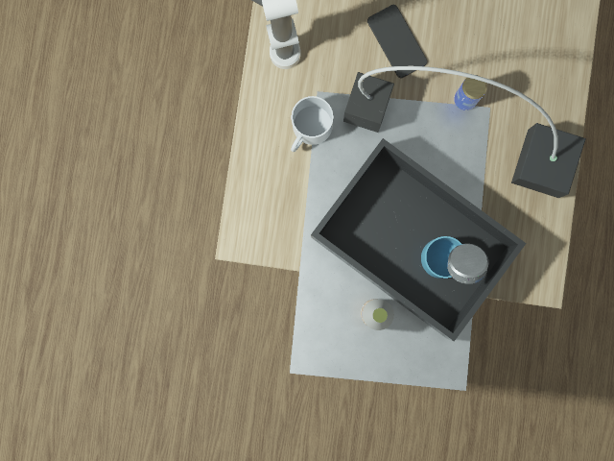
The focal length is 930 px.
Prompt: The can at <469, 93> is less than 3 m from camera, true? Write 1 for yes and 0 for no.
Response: 1

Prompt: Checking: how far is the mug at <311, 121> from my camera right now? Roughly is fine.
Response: 2.1 m

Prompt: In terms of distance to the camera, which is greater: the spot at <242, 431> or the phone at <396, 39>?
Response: the spot at <242, 431>

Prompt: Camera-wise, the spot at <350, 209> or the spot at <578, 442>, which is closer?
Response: the spot at <350, 209>

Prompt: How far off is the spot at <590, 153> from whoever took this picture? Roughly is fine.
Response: 2.9 m

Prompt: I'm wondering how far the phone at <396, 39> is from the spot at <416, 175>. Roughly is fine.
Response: 0.3 m

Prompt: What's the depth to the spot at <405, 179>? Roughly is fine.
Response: 2.1 m

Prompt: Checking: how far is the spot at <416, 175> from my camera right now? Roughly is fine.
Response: 2.1 m

